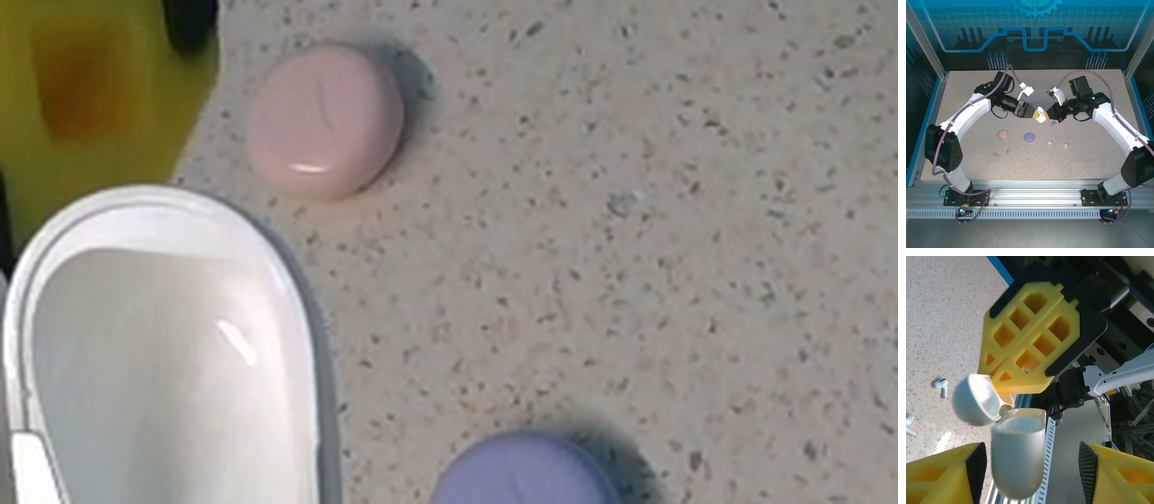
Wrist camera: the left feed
How wide is the closed pink case seen at (327, 117) where the fingers would close on it? [centimeters]

about 4.9 centimeters

I want to know how far the lid seen at (182, 408) is from the camera. [centimeters]

about 8.5 centimeters

From this vantage point, how far off is the closed pink case seen at (327, 117)? [centimeters]

about 36.8 centimeters

